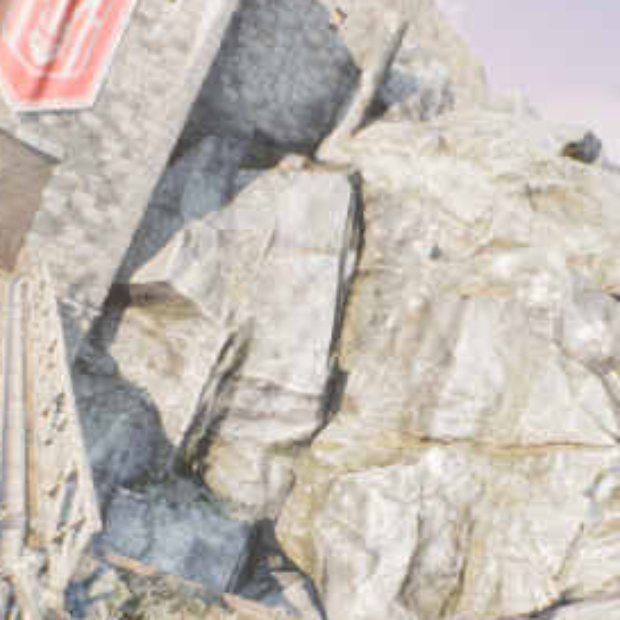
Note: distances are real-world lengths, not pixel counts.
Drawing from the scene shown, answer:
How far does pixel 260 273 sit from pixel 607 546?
14617 millimetres

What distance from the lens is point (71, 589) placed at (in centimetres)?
805

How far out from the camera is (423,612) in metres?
20.0

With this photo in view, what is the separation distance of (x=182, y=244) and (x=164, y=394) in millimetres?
5364

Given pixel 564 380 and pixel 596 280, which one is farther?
pixel 596 280

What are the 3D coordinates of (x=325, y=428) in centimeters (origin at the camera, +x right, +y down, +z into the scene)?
(56, 426, 2521)

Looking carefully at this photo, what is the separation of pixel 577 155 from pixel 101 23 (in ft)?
70.4

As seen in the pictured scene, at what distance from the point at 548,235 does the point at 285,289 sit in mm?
9941

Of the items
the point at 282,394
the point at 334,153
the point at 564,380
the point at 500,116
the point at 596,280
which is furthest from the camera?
the point at 500,116

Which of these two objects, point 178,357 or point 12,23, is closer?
point 12,23

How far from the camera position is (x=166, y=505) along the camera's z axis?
887 inches

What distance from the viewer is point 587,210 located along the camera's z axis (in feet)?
96.9

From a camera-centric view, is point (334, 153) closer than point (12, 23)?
No

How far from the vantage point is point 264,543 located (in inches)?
921

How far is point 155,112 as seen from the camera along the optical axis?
2470 centimetres

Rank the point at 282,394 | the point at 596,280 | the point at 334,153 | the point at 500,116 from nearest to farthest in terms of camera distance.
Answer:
the point at 282,394 < the point at 596,280 < the point at 334,153 < the point at 500,116

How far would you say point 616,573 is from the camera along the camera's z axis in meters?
18.8

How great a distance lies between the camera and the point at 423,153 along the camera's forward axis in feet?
95.1

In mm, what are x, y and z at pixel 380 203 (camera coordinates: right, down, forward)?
(2714, -3906, 28855)

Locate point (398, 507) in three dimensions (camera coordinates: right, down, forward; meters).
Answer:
(2.72, 6.13, 21.64)

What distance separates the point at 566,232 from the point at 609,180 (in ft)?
18.1

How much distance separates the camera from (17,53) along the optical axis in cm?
2274

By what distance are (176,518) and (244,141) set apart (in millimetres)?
14587
